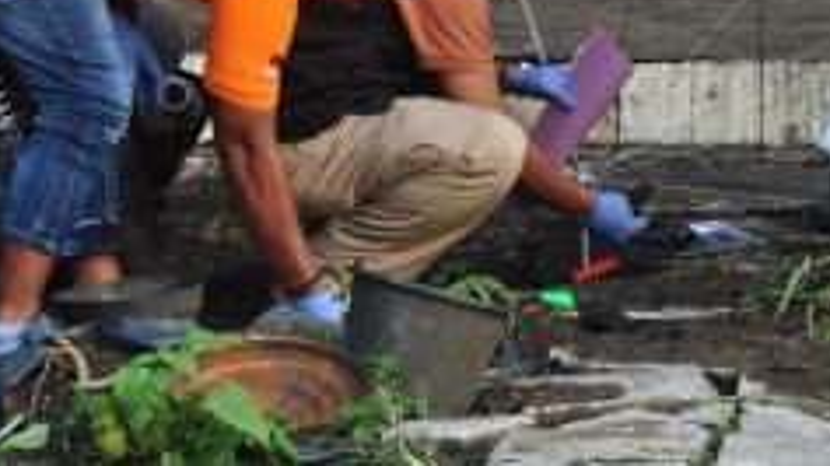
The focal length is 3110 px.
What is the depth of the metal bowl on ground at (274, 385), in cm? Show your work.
Edge pixels: (197, 351), (344, 413)
Real size ≈ 28.0 cm
Size in the image = √((344 - 197)² + (413 - 351)²) = 160 px
Distance from the camera = focal length · real size / size in the image = 3110 · 28.0 / 160 = 544.2 cm
